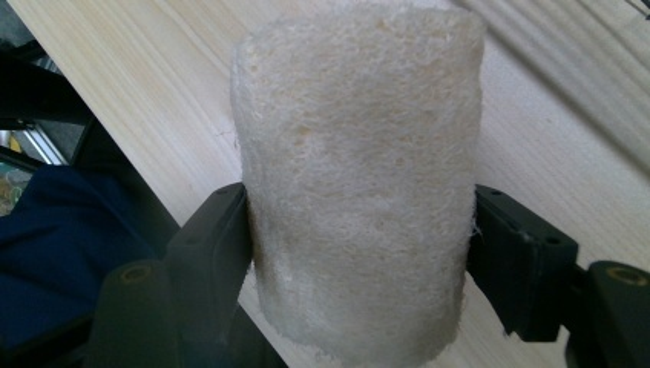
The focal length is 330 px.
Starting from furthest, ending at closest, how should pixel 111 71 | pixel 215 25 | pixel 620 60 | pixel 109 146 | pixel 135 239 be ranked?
pixel 109 146 > pixel 135 239 > pixel 111 71 > pixel 215 25 > pixel 620 60

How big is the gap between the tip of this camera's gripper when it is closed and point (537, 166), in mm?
76

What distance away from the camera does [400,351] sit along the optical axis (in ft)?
0.249

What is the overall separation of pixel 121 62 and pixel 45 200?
0.618ft

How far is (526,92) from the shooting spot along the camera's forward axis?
4.94 inches

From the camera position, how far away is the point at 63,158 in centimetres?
120.5

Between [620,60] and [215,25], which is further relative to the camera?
[215,25]

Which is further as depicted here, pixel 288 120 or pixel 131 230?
pixel 131 230

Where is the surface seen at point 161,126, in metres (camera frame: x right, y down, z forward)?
(-0.093, -0.033, 0.189)

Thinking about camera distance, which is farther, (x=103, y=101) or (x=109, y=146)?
(x=109, y=146)

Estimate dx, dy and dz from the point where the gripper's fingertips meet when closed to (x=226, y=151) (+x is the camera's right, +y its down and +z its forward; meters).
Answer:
(-0.061, -0.024, 0.064)

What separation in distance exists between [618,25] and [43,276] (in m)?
0.368

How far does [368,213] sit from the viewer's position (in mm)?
64

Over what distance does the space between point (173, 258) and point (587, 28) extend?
0.149 metres

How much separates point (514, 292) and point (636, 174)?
88mm

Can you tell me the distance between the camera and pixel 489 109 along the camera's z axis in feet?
0.430

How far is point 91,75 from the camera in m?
0.202

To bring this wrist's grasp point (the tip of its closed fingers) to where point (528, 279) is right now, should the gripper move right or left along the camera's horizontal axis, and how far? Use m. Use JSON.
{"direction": "right", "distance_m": 0.032}

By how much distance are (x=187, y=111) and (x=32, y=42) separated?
1.347 metres

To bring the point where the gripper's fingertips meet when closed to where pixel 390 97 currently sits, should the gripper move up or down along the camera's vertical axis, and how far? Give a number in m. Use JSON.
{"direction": "up", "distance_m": 0.021}

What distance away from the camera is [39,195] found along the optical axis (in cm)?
30.0

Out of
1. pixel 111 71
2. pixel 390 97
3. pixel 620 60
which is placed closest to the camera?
pixel 390 97

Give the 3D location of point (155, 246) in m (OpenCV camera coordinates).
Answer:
(-0.133, 0.049, 0.261)

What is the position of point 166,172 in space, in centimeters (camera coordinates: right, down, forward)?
(-9.2, -0.6, 19.3)

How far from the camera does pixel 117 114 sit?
0.654 feet

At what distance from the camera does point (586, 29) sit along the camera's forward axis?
0.116m
